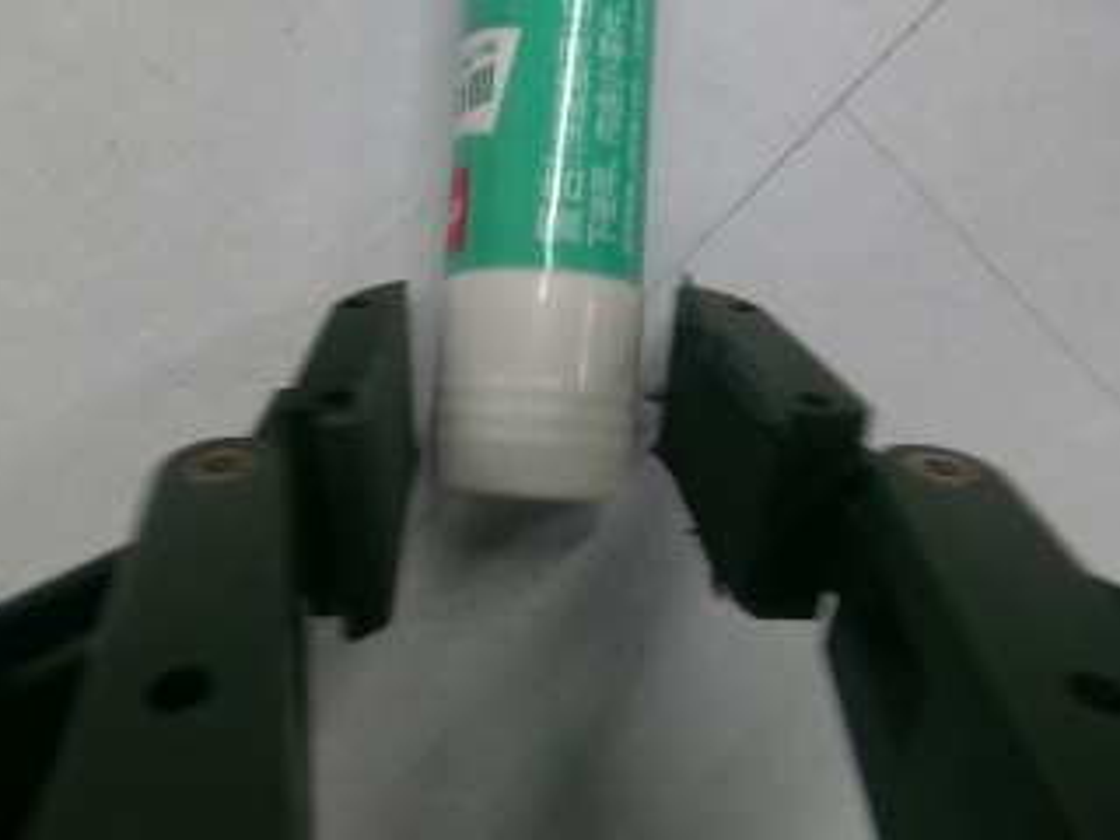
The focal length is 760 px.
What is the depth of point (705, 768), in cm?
11.1
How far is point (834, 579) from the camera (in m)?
0.074
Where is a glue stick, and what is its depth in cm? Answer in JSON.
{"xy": [537, 348], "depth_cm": 8.5}
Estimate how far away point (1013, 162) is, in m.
0.117
